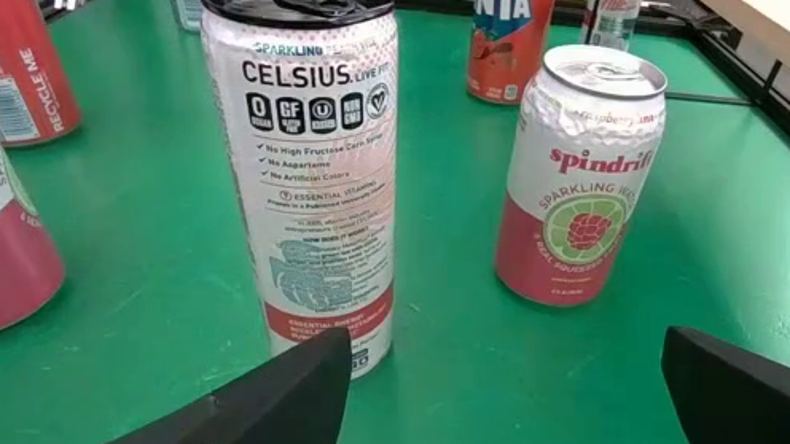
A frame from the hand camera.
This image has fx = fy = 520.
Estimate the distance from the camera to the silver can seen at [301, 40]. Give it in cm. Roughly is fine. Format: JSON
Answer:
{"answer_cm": 13}
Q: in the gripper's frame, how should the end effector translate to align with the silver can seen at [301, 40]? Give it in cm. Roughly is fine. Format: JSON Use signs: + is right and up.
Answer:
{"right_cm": -5, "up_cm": 6}
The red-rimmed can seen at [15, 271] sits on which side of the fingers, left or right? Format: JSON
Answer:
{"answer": "left"}
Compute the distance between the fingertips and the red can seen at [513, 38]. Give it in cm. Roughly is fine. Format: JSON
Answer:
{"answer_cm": 39}
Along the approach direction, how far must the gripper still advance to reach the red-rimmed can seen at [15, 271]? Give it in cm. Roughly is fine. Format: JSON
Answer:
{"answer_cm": 11}
